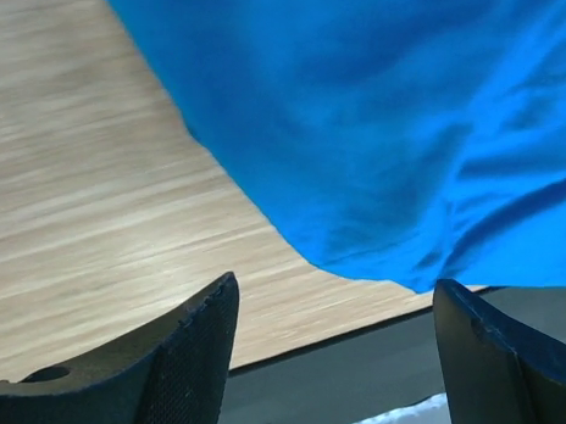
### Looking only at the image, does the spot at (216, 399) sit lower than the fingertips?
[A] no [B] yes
B

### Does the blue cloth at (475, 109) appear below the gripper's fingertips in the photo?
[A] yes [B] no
B

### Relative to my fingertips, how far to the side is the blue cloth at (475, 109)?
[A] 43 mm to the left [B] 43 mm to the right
B

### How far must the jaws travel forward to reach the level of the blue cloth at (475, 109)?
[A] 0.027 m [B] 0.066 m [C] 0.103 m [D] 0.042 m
D

